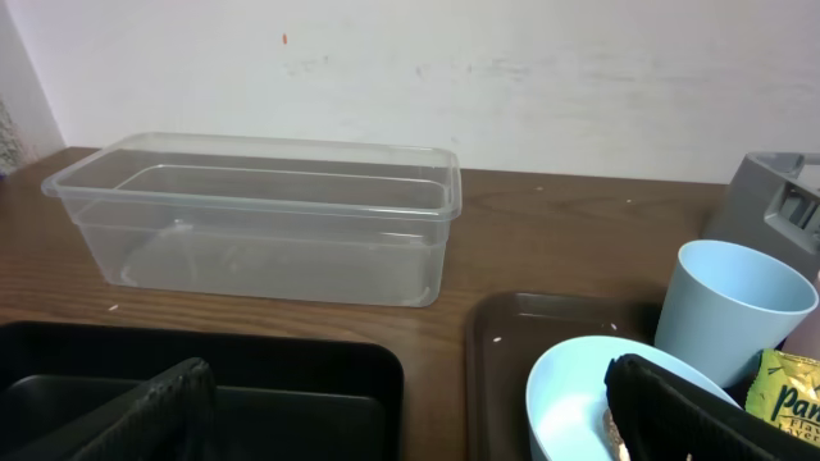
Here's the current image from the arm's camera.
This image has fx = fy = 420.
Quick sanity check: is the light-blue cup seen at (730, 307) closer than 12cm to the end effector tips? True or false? false
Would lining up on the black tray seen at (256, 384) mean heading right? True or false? false
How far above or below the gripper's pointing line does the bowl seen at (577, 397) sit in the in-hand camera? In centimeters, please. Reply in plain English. Around 14.4cm down, I think.
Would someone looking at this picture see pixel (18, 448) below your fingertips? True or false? True.
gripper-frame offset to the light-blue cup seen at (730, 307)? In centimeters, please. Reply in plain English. The gripper should go 19.1cm to the right, 7.8cm down and 13.1cm forward.
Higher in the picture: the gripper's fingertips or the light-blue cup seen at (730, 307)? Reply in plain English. In the picture, the light-blue cup seen at (730, 307) appears higher than the gripper's fingertips.
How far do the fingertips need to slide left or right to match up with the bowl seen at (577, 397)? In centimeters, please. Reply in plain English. It's 10.8cm to the right.
